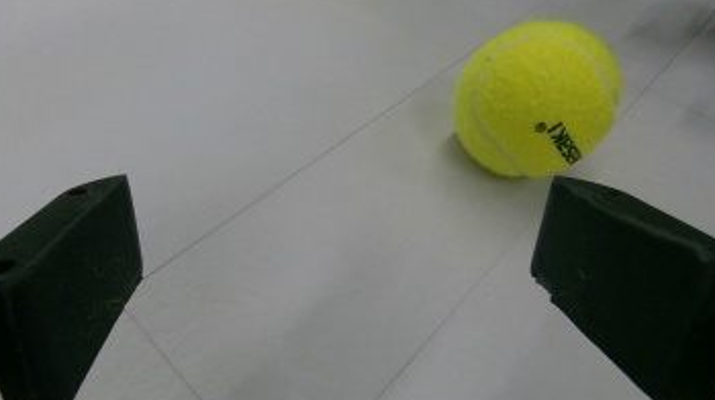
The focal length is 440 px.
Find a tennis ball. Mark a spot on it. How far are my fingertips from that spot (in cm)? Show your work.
Where the fingertips would meet: pixel (327, 215), depth ≈ 10.8 cm
Tennis ball: pixel (538, 88), depth ≈ 17.0 cm
Forward = object depth - fingertip depth = 17.0 - 10.8 = 6.2 cm
Right of the fingertips ≈ 8.4 cm
Down from the fingertips ≈ -5.2 cm
Straight-line distance = sqrt(forward^2 + right^2 + down^2) = sqrt(6.2^2 + 8.4^2 + (-5.2)^2) = 11.7 cm
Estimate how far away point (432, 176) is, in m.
0.21
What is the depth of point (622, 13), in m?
0.32
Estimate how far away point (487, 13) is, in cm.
30.6
